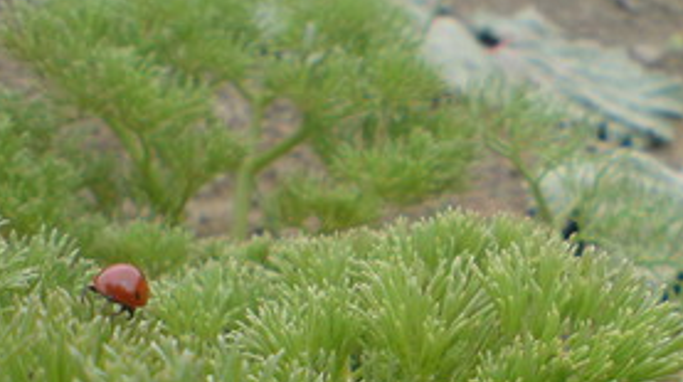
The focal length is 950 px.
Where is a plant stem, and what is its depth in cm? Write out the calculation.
Position in the image: (255, 171)
Edge pixels: (233, 235), (262, 104)
Span in the image = √((262 − 233)² + (235 − 104)²) = 134 px
Real span ≈ 2.5 cm
Depth = focal length × real span / span in the image = 950 × 2.5 / 134 = 17.7 cm
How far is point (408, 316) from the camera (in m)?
0.10
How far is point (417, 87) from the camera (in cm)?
16.3
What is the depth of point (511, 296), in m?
0.10
